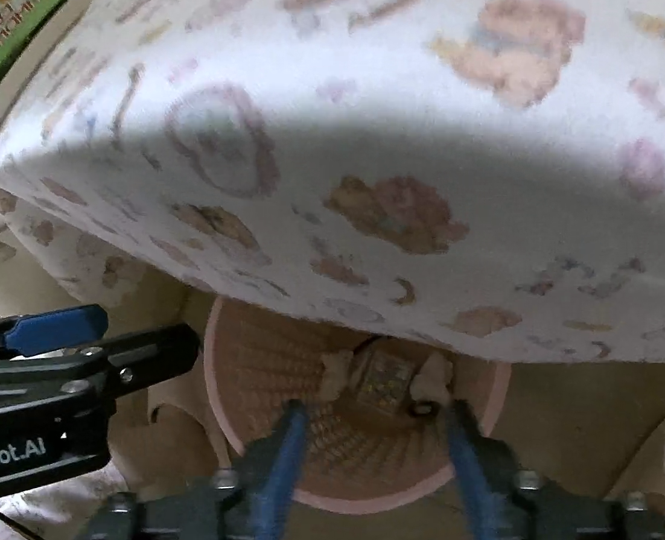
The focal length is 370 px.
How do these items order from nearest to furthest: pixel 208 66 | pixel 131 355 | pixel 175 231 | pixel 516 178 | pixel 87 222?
pixel 516 178
pixel 208 66
pixel 131 355
pixel 175 231
pixel 87 222

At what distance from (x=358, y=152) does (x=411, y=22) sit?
35 millimetres

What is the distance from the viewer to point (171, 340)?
124 mm

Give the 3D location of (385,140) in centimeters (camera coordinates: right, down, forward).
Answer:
(0.9, -2.3, 6.2)

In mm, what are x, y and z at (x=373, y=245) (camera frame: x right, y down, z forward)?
(11, -7, 99)

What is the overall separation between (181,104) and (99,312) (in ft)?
0.447

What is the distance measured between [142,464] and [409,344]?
1.183 feet

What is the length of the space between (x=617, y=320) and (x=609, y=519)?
0.196 ft

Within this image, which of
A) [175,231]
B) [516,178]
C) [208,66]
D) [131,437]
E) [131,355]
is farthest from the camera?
[131,437]

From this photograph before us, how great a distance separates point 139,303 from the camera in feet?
1.480

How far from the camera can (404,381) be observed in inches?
16.69

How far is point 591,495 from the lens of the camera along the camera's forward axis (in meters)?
0.314

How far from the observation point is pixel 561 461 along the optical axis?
1.127ft

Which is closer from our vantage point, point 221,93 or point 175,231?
point 221,93

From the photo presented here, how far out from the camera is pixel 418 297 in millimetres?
128

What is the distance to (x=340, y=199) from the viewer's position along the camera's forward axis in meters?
0.082

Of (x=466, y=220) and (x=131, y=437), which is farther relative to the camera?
(x=131, y=437)

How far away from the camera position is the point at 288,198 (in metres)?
0.090

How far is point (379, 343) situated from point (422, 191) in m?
0.404

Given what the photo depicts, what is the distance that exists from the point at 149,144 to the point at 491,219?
86 millimetres

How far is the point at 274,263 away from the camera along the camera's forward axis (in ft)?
0.487

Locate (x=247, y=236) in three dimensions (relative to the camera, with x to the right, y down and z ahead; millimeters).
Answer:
(-30, -12, 128)

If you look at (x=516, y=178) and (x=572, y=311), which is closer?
(x=516, y=178)
